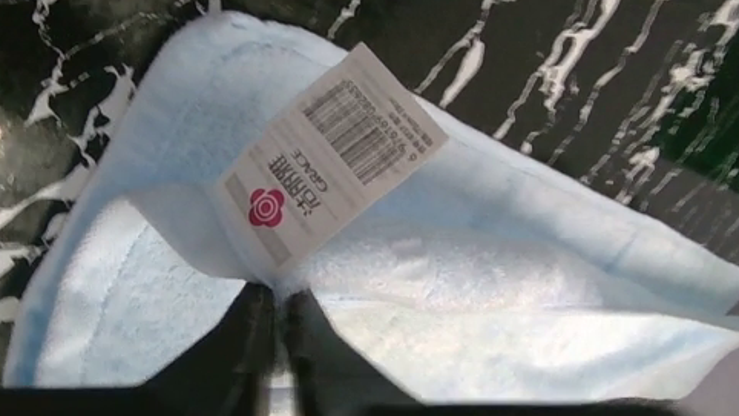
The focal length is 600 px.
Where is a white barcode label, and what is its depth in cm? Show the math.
Position in the image: (356, 132)
Opposite edges: (236, 235), (406, 91)
Span in the image = √((406 - 236)² + (235 - 91)²) = 223 px
True span ≈ 5.6 cm
Distance = focal length · true span / span in the image = 600 · 5.6 / 223 = 15.1 cm
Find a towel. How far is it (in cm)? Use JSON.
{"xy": [492, 281], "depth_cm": 29.9}
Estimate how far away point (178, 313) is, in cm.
20.1
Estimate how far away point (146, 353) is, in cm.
20.3
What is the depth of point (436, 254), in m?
0.26
